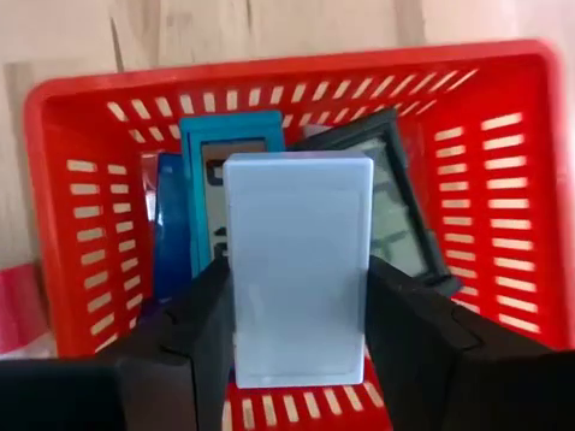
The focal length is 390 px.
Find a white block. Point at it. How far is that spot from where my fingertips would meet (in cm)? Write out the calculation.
Where the fingertips would meet: pixel (304, 277), depth ≈ 10.9 cm
White block: pixel (298, 194), depth ≈ 8.9 cm
Ahead = object depth - fingertip depth = 8.9 - 10.9 = -2.0 cm
Right of the fingertips ≈ -0.3 cm
Down from the fingertips ≈ -2.2 cm
Distance = √(ahead² + right² + down²) = √((-2.0)² + (-0.3)² + (-2.2)²) = 3.0 cm
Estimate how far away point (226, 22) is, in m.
0.162
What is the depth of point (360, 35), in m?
0.168
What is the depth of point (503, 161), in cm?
13.2
